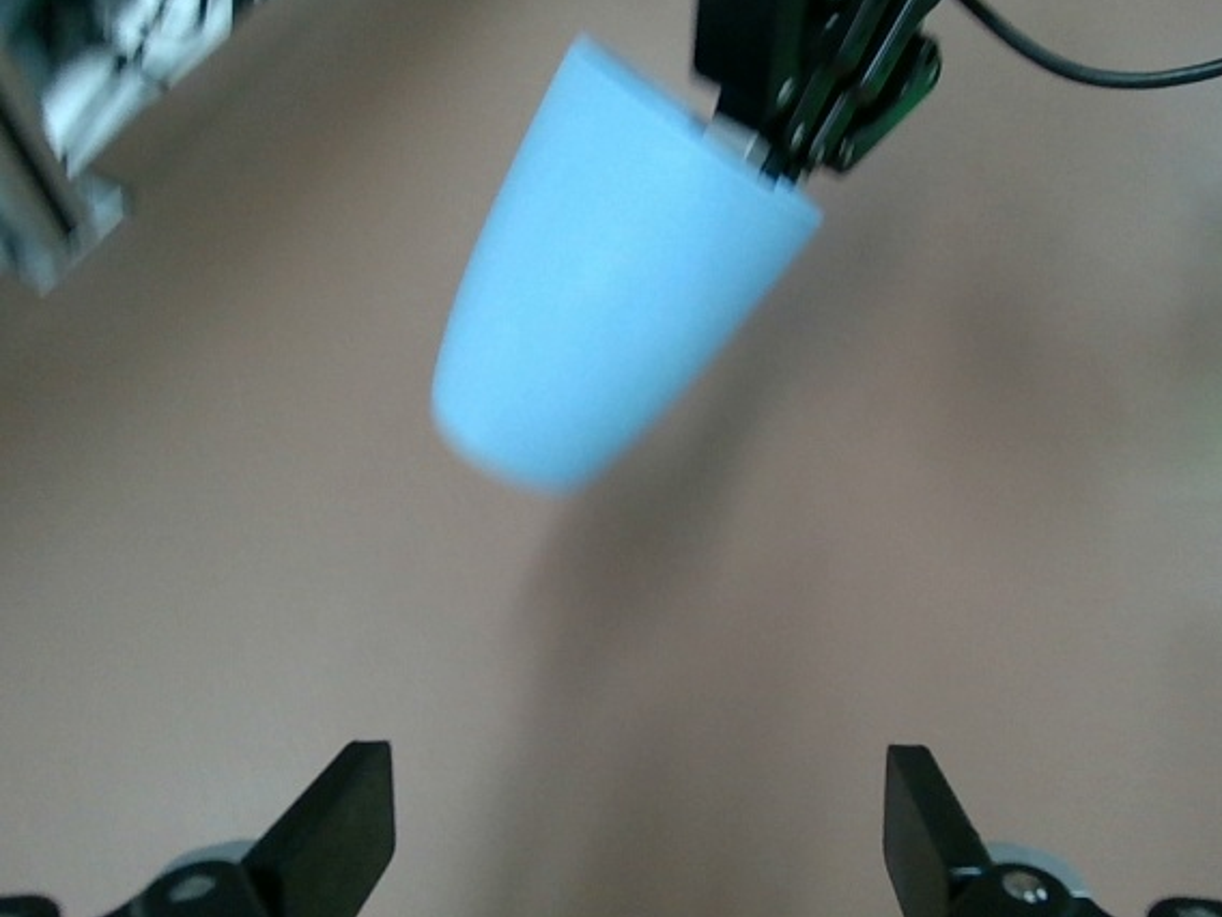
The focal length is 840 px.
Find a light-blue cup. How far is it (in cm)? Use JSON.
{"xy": [633, 240], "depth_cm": 25.3}
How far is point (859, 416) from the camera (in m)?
0.608
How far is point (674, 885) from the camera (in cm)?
44.5
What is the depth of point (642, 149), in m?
0.246
